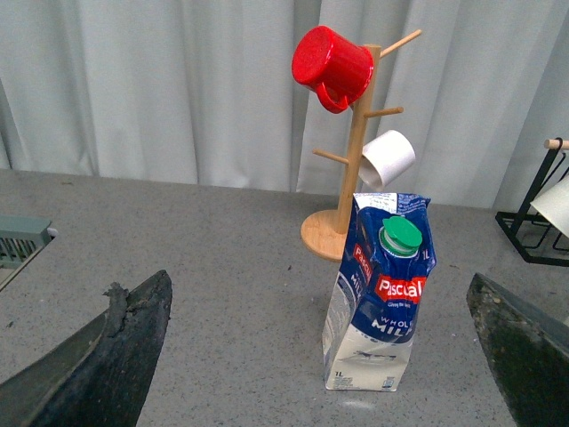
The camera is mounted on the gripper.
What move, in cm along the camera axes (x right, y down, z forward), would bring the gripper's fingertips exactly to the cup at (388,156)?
(13.7, -10.9, 40.4)
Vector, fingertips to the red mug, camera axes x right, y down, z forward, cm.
(4.5, -18.6, 28.7)
